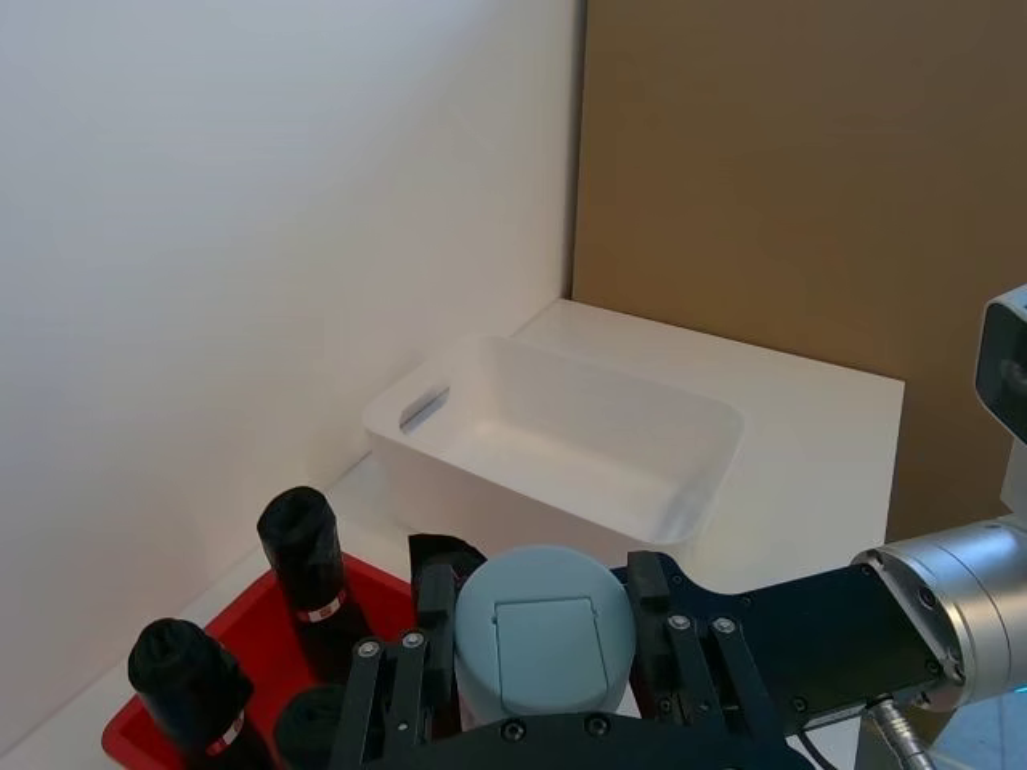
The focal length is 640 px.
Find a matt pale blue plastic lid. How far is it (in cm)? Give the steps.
Location: (543, 613)
Opposite edges: (456, 638), (633, 623)
Span in the image = √((633 - 456)² + (638 - 623)²) = 178 px
Real span ≈ 4.8 cm
Distance from the camera = focal length · real span / span in the image = 640 · 4.8 / 178 = 17.3 cm
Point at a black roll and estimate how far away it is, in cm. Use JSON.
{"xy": [194, 688], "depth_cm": 31.2}
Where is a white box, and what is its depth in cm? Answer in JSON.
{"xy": [511, 441], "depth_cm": 69.1}
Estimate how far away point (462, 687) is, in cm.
16.8
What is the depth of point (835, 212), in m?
0.756
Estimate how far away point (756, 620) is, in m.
0.215
